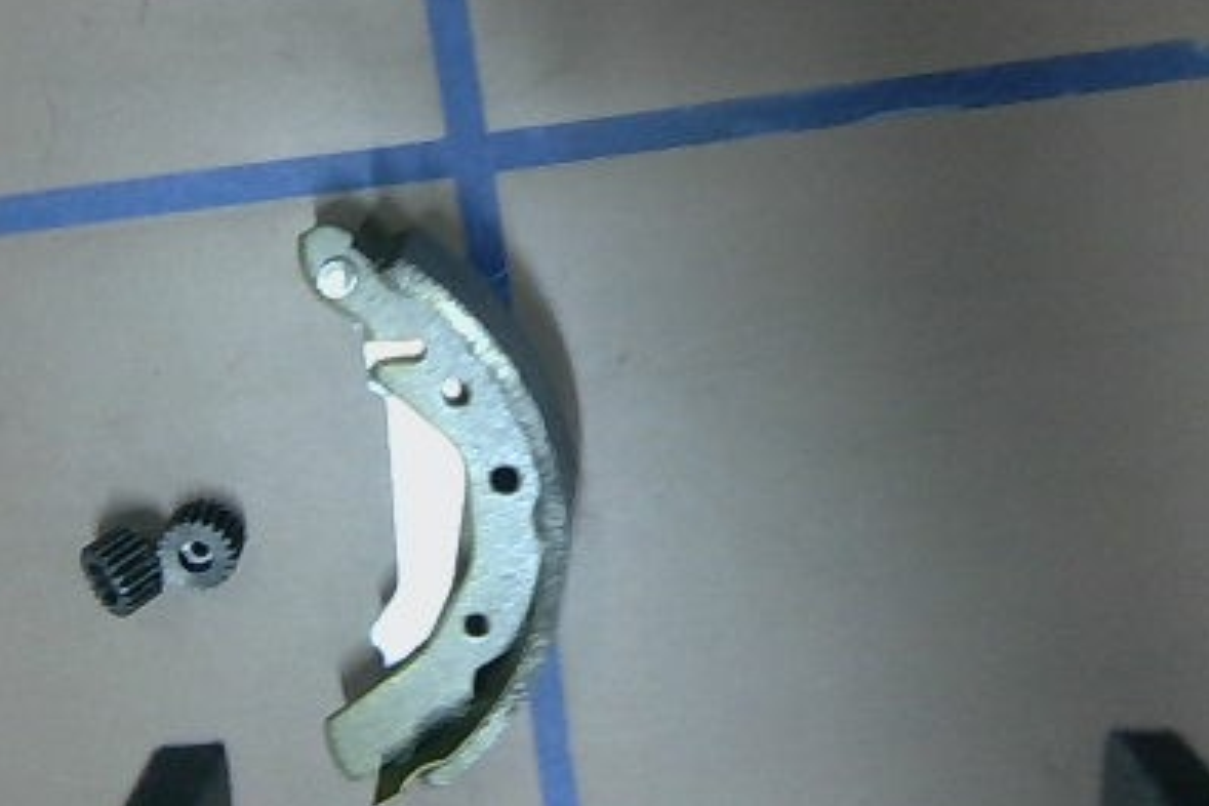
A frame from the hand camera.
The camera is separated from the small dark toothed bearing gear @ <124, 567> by 37 centimeters.
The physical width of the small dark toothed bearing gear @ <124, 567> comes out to 2 centimeters.
